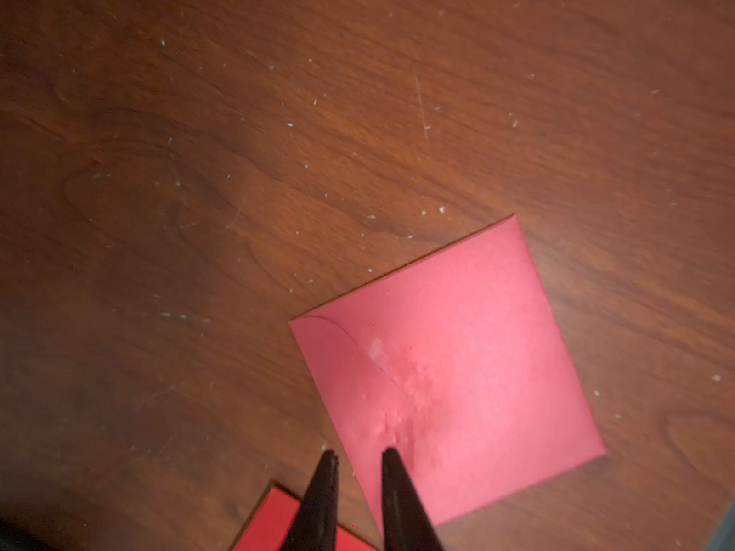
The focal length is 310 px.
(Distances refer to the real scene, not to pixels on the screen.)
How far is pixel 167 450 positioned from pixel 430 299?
0.471ft

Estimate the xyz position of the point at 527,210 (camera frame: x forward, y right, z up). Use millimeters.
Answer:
(138, 70, 26)

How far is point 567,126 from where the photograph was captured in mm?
136

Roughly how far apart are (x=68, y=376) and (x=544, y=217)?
0.235 metres

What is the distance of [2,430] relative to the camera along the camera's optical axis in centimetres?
14.9

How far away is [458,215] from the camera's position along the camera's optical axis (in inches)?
5.44

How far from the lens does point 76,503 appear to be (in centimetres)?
15.1

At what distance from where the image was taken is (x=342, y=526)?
148mm

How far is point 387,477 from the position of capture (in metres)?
0.078

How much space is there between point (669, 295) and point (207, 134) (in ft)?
0.707

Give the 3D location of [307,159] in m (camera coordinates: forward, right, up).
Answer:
(0.138, -0.027, 0.048)

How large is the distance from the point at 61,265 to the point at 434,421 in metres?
0.188

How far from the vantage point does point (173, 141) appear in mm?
138

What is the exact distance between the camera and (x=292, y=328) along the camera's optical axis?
0.458 ft

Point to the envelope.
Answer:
(449,371)
